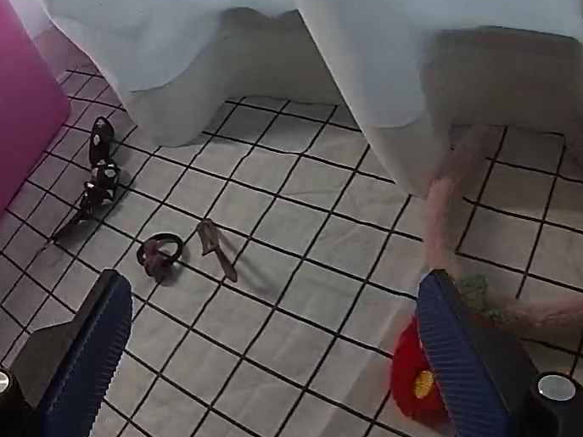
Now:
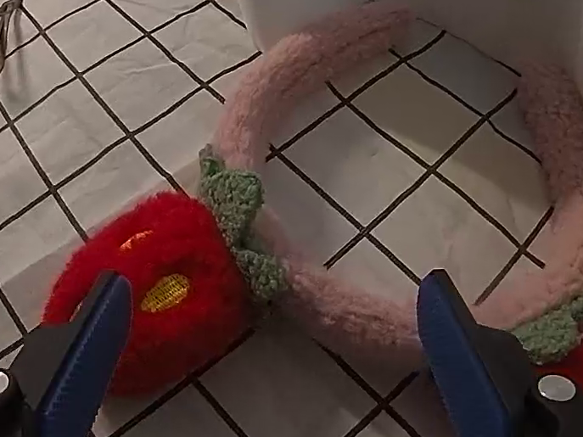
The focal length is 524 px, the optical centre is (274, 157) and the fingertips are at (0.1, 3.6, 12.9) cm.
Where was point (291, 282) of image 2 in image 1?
[516, 315]
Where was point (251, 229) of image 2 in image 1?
[485, 300]
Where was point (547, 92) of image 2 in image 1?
out of view
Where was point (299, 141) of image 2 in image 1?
[464, 240]
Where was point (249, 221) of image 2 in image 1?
[484, 297]
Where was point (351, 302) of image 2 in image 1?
[545, 310]
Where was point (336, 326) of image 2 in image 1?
[544, 325]
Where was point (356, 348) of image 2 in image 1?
[556, 332]
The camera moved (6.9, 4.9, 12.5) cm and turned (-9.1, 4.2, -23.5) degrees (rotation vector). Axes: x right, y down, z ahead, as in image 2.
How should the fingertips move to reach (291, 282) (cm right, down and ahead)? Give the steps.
Same point in image 1: (516, 315)
Lens distortion: too large to triangulate
Depth ≈ 14.1 cm
Right of the camera = (x − centre x) × depth / focal length = (291 − 274) × 14.1 / 524 = 0.5 cm
Down from the camera = (y − centre y) × depth / focal length = (282 − 157) × 14.1 / 524 = 3.4 cm
Offset = (right, down, depth) − fingertips = (0.5, 3.4, 14.1) − (0.1, 3.6, 12.9) = (0.4, -0.2, 1.2) cm
Would closing now pinch that exact spot? maybe
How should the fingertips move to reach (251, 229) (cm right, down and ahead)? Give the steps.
Same point in image 1: (485, 300)
Lens distortion: too large to triangulate
Depth ≈ 14.4 cm
Right of the camera = (x − centre x) × depth / focal length = (251 − 274) × 14.4 / 524 = -0.6 cm
Down from the camera = (y − centre y) × depth / focal length = (229 − 157) × 14.4 / 524 = 2.0 cm
Offset = (right, down, depth) − fingertips = (-0.6, 2.0, 14.4) − (0.1, 3.6, 12.9) = (-0.7, -1.6, 1.5) cm
Would closing now pinch that exact spot? no
